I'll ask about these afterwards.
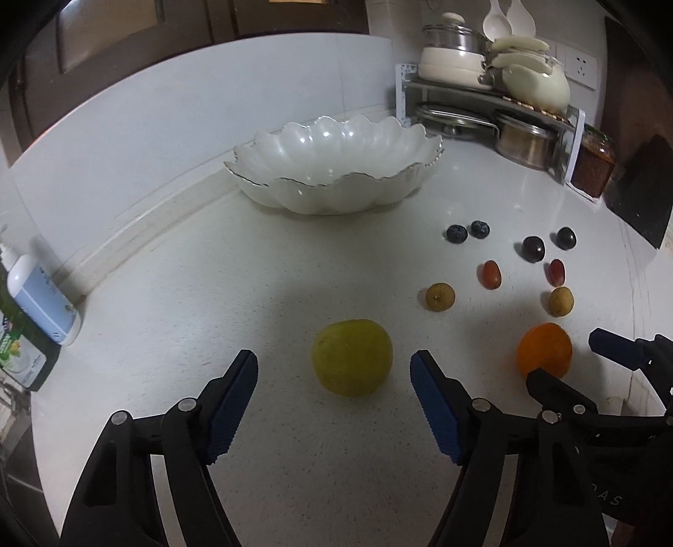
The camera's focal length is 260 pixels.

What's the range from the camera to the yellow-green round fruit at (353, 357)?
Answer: Looking through the camera, the yellow-green round fruit at (353, 357) is about 13.0 cm away.
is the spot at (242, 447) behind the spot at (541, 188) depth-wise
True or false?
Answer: false
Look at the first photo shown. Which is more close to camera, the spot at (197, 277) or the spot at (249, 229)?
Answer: Comparing how far the spot at (197, 277) and the spot at (249, 229) are from the camera, the nearer is the spot at (197, 277).
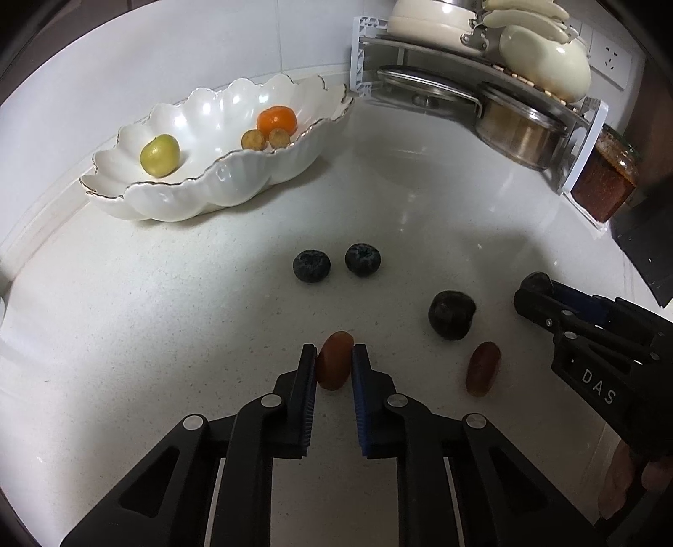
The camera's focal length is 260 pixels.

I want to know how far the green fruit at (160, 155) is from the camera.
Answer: The green fruit at (160, 155) is at a depth of 19.9 cm.
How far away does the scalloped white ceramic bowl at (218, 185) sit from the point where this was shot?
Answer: The camera is separated from the scalloped white ceramic bowl at (218, 185) by 13.9 cm.
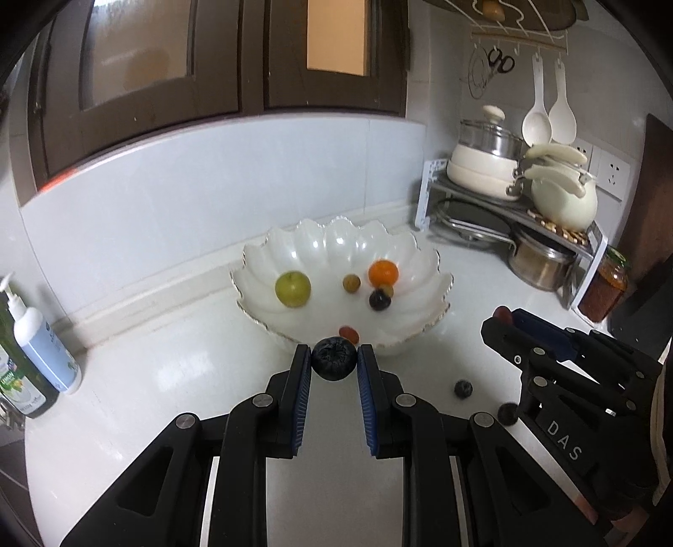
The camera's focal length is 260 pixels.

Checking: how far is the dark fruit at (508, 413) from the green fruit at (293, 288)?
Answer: The vector from the dark fruit at (508, 413) to the green fruit at (293, 288) has a length of 29.9 cm.
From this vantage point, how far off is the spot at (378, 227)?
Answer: From the viewpoint of this photo, the spot at (378, 227) is 43.0 cm away.
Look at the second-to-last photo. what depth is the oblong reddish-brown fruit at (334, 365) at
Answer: From the lens, the oblong reddish-brown fruit at (334, 365) is about 11.5 cm away.
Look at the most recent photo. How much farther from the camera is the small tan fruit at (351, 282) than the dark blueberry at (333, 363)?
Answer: The difference in camera distance, the small tan fruit at (351, 282) minus the dark blueberry at (333, 363), is 25.8 cm.
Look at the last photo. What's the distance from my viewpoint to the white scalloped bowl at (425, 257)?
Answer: The estimated depth of the white scalloped bowl at (425, 257) from the camera is 36.9 cm.
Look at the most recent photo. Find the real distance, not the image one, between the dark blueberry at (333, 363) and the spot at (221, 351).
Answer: The vector from the dark blueberry at (333, 363) to the spot at (221, 351) has a length of 23.8 cm.
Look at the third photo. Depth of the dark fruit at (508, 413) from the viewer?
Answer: The distance from the camera to the dark fruit at (508, 413) comes out to 20.4 cm.
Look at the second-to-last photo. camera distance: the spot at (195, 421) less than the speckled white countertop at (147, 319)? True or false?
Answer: true
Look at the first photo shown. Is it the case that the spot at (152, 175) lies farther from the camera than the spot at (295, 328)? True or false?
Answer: true
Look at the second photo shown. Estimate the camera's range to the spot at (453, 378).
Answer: The z-distance from the camera to the spot at (453, 378) is 12.7 cm.
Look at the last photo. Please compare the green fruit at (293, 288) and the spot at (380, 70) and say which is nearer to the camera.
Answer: When the green fruit at (293, 288) and the spot at (380, 70) are compared by distance to the camera, the closer is the green fruit at (293, 288).
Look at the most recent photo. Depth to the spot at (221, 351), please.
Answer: The z-distance from the camera to the spot at (221, 351) is 29.7 cm.
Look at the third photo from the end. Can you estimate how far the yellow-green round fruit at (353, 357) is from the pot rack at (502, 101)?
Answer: distance from the pot rack at (502, 101) to the yellow-green round fruit at (353, 357) is roughly 52.0 cm
